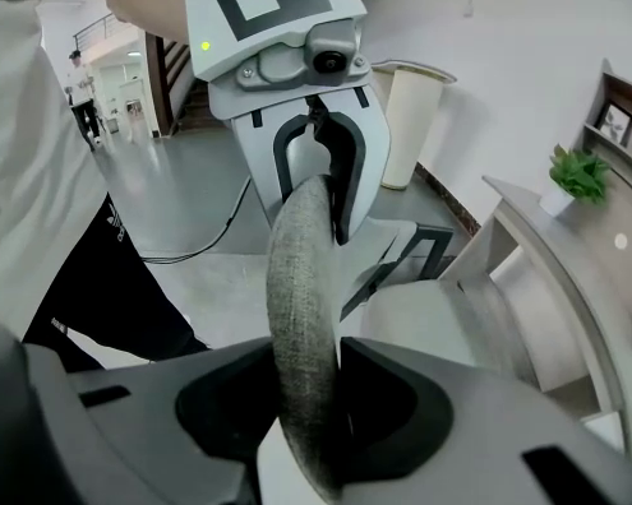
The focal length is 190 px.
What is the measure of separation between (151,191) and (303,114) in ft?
5.438

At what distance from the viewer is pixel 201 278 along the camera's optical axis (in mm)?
938

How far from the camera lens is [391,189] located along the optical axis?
1.222 metres

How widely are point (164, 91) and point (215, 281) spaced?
94.40 inches

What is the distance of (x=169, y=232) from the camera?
936 mm

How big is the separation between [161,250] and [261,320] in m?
0.662

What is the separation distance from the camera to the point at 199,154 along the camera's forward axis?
1500 mm

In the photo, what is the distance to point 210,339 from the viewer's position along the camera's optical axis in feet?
2.666

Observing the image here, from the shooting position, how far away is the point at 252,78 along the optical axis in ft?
0.274

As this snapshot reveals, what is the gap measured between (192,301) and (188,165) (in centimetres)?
121.0

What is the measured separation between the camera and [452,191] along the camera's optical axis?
43.39 inches

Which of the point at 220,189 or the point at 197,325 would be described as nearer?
the point at 197,325

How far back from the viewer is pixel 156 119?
1.612 meters

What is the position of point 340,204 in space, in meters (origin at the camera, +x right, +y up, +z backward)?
(0.018, 0.035, -0.135)

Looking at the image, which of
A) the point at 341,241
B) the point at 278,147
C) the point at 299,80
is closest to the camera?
the point at 299,80

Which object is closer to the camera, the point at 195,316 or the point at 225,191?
the point at 195,316

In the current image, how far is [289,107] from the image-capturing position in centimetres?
10.3

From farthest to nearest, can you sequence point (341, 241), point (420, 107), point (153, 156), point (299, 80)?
point (153, 156) > point (420, 107) > point (341, 241) > point (299, 80)

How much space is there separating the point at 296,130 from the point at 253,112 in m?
0.033

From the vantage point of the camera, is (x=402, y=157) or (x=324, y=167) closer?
(x=402, y=157)

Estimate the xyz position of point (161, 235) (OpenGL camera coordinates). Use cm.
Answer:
(-88.8, 9.2, -92.3)

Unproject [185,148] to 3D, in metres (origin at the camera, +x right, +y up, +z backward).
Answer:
(-1.344, 1.061, -1.592)

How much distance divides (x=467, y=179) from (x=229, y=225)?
146.6cm
